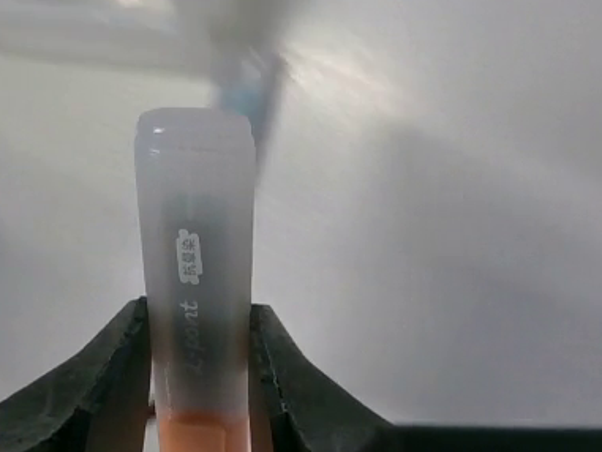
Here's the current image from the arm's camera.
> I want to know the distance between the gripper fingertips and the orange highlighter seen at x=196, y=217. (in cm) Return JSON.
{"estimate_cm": 3.5}
